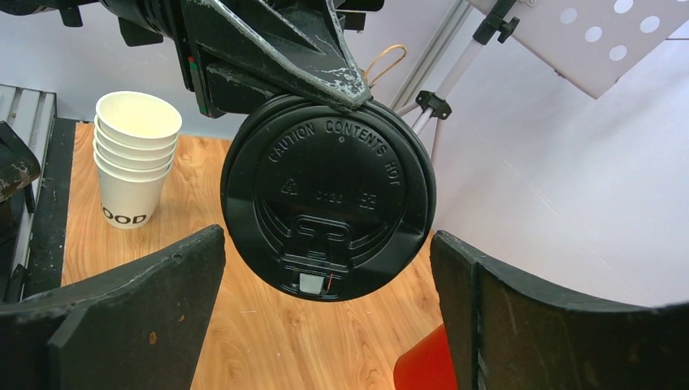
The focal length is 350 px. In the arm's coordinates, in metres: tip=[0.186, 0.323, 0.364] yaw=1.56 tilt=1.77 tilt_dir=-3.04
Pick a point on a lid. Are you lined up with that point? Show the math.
Lid: pixel (328, 186)
Where the gripper would land, going straight down: (327, 235)
Gap right in the picture ≈ -0.010 m
Gap up in the picture ≈ -0.001 m
Picture right, in the arm's axes = (cos(yaw), sin(yaw)) = (cos(1.56), sin(1.56)) = (0.011, 1.000)
Picture up, in the arm's axes = (-sin(yaw), cos(yaw)) = (-1.000, 0.011)
Move = gap right × picture right + gap up × picture up = -0.010 × (0.011, 1.000) + (-0.001) × (-1.000, 0.011) = (0.001, -0.010) m
Goal = tip + move = (0.186, 0.323) + (0.001, -0.010) = (0.187, 0.313) m
Distance to move = √(0.001² + (-0.010)²) = 0.010 m
Lined up (within 0.02 m)? 0.010 < 0.02, so yes
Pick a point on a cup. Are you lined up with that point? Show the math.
Cup: pixel (140, 118)
Where the gripper would land, going straight down: (327, 235)
Gap right in the picture ≈ -0.186 m
Gap up in the picture ≈ 0.287 m
Picture right, in the arm's axes = (cos(yaw), sin(yaw)) = (cos(1.56), sin(1.56)) = (0.011, 1.000)
Picture up, in the arm's axes = (-sin(yaw), cos(yaw)) = (-1.000, 0.011)
Move = gap right × picture right + gap up × picture up = -0.186 × (0.011, 1.000) + 0.287 × (-1.000, 0.011) = (-0.289, -0.183) m
Goal = tip + move = (0.186, 0.323) + (-0.289, -0.183) = (-0.103, 0.140) m
Distance to move = √((-0.289)² + (-0.183)²) = 0.342 m
Lined up (within 0.02 m)? 0.342 ≥ 0.02, so no
